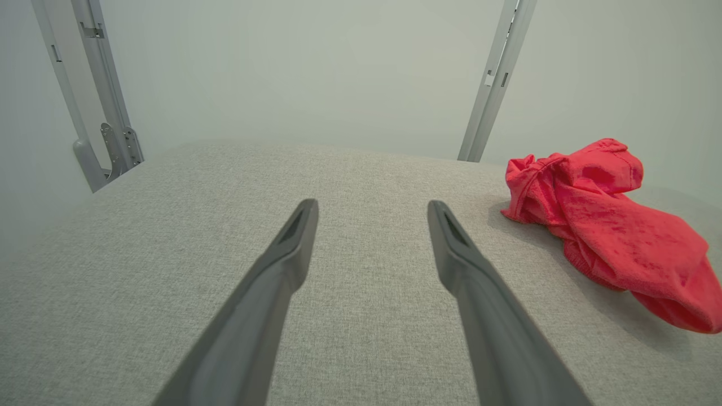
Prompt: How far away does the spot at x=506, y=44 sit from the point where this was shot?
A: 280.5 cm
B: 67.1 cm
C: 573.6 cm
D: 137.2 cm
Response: B: 67.1 cm

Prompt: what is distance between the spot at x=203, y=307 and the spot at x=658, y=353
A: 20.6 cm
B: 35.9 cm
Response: B: 35.9 cm

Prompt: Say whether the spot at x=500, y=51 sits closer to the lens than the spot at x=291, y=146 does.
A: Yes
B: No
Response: B: No

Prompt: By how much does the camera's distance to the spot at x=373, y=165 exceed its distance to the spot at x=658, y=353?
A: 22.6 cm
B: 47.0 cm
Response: A: 22.6 cm

